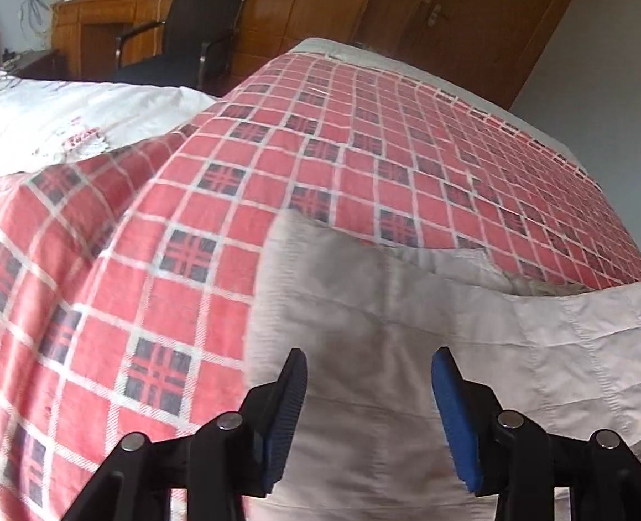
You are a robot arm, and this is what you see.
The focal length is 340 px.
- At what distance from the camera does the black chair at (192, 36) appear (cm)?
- 150.8 centimetres
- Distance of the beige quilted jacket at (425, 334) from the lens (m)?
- 0.250 metres
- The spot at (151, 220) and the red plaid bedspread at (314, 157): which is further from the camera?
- The red plaid bedspread at (314, 157)
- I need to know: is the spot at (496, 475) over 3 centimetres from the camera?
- Yep
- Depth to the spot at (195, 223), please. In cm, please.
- 29.2 centimetres
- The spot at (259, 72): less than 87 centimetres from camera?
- Yep
